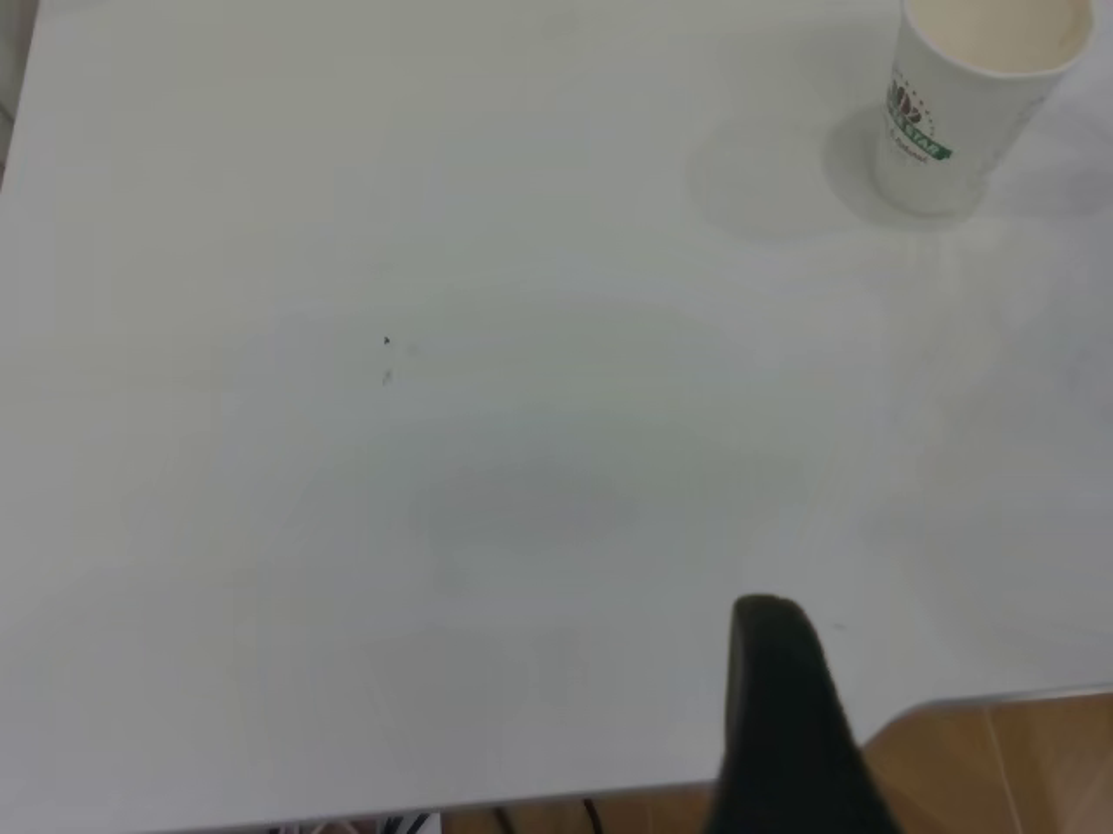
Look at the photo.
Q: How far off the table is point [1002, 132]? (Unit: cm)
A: 7.8 centimetres
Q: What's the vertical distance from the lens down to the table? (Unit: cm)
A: 47.7 centimetres
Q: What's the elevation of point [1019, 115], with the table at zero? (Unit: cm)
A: 9.0 centimetres
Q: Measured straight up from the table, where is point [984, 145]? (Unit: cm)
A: 6.7 centimetres
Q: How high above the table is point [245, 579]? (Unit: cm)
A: 0.0 centimetres
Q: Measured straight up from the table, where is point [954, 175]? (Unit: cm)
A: 4.0 centimetres
